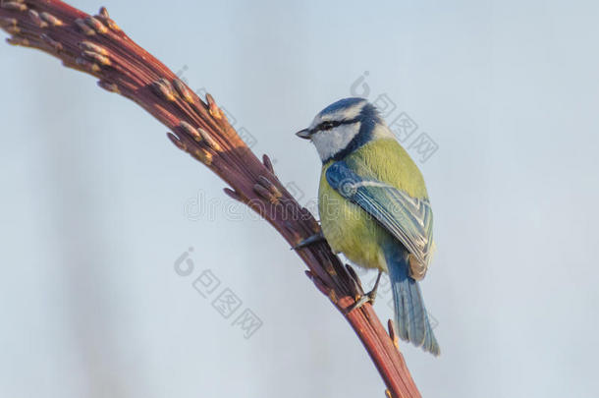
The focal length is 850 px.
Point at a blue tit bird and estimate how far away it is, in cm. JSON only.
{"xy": [375, 208], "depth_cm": 32.2}
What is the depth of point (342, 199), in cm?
33.0
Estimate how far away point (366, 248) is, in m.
0.32
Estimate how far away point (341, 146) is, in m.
0.36
